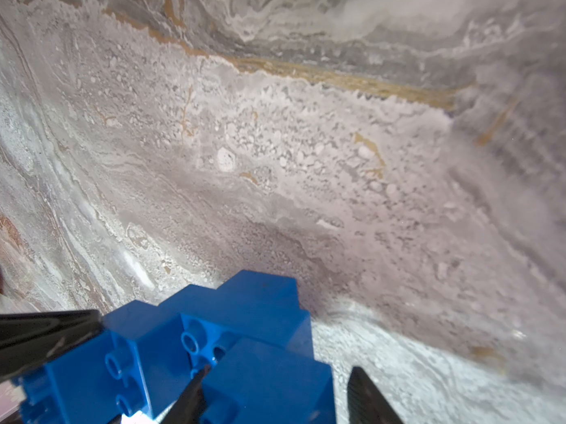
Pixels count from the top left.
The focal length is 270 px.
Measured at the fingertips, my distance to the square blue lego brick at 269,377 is 2.3 centimeters.
